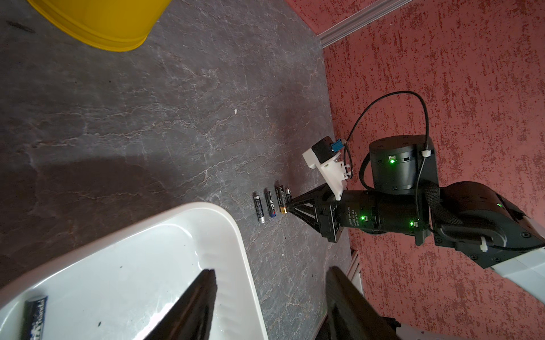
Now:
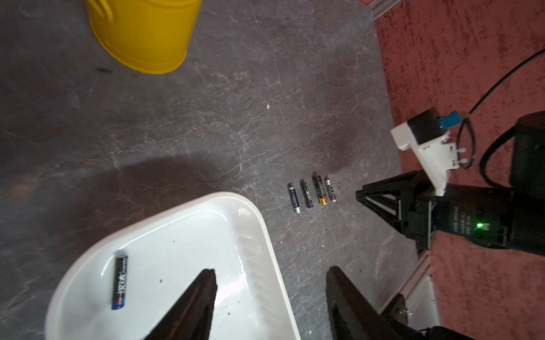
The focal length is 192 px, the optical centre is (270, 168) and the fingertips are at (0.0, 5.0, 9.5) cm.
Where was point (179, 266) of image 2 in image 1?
[127, 299]
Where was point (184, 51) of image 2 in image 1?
[147, 32]
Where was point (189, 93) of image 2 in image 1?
[148, 82]
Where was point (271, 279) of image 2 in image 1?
[241, 296]
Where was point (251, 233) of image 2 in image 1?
[221, 248]
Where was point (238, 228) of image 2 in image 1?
[204, 244]
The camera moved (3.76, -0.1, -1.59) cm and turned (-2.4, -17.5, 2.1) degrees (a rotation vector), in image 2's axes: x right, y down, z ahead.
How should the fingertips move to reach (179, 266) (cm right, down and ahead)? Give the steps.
In image 1: (127, 299)
Lens distortion: small
Corrected for the turn = (127, 299) rotated by (2.4, 17.5, -2.1) degrees = (209, 273)
Parallax in x = 209 − 179 = 30 px
Pixels from centre = 209 − 270 = -61 px
Depth = (focal length × move right − pixels from centre × move ahead) / parallax = (192 × 3.76 − (-61) × (-1.59)) / 30 = (721.92 − 96.99) / 30 = 624.93 / 30 = 20.8 cm
Right of the camera ≈ -9.8 cm
Down from the camera ≈ 10.0 cm
Offset = (right, down, depth) − fingertips = (-9.8, 10.0, 20.8) − (0.0, 5.0, 9.5) = (-9.8, 5.0, 11.3) cm
Would closing now pinch that exact spot? no
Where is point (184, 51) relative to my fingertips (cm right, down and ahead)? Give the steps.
In image 1: (147, 32)
Lens distortion: small
Corrected for the turn = (147, 32) rotated by (2.4, 17.5, -2.1) degrees = (212, 42)
Parallax in x = 212 − 184 = 28 px
Pixels from centre = 212 − 270 = -58 px
Depth = (focal length × move right − pixels from centre × move ahead) / parallax = (192 × 3.76 − (-58) × (-1.59)) / 28 = (721.92 − 92.22) / 28 = 629.7 / 28 = 22.5 cm
Right of the camera ≈ -10.1 cm
Down from the camera ≈ -12.9 cm
Offset = (right, down, depth) − fingertips = (-10.1, -12.9, 22.5) − (0.0, 5.0, 9.5) = (-10.1, -17.9, 13.0) cm
Would closing now pinch that exact spot? no
